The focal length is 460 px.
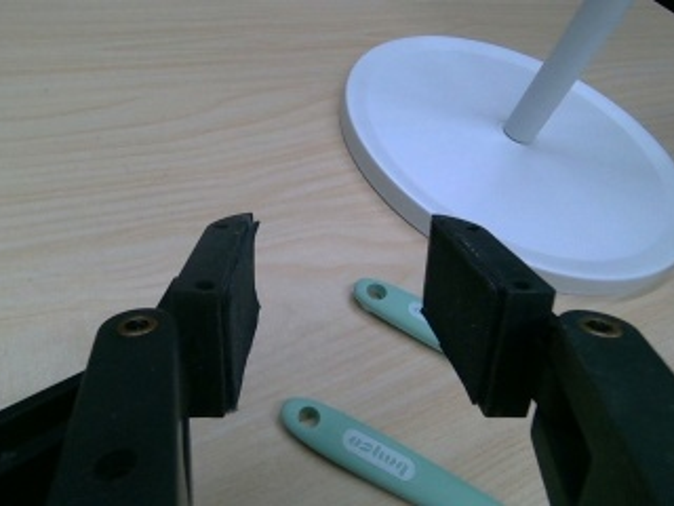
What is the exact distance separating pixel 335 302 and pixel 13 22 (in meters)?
0.243

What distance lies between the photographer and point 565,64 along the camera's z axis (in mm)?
235

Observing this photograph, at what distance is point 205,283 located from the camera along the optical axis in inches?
3.12

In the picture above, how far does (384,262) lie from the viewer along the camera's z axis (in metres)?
0.204

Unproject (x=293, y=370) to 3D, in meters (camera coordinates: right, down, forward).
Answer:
(-0.016, 0.042, 0.163)

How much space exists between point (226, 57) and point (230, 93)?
0.037 m

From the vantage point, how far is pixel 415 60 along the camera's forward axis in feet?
0.982

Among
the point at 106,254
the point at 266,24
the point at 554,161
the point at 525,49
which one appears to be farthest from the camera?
the point at 525,49

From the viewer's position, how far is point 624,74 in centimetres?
39.2

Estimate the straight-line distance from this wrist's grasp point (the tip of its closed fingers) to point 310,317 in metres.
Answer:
0.068

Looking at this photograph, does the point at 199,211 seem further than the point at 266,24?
No

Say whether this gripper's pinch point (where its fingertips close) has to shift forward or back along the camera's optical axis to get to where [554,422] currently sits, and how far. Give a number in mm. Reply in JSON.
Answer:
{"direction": "back", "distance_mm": 39}

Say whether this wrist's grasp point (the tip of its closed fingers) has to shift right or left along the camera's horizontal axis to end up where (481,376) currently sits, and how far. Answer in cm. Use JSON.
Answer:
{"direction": "right", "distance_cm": 2.3}

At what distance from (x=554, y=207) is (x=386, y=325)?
0.119 meters

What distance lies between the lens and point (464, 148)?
0.826 feet

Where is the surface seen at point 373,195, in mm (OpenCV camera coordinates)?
(18, -29, 229)

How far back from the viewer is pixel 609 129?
30.4 cm

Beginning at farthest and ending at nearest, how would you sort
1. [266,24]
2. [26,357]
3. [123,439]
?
[266,24], [26,357], [123,439]

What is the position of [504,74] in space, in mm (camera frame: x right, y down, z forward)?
(114, -121, 317)

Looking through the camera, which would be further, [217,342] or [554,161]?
[554,161]

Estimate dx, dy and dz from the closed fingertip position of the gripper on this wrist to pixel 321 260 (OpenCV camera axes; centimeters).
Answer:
(-1.0, -0.4, 8.2)

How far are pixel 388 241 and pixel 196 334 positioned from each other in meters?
0.144

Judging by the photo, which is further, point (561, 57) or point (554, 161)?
point (554, 161)

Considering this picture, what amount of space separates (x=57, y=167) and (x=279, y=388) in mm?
136

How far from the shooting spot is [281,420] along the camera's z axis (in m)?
0.151

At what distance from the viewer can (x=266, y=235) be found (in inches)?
7.76
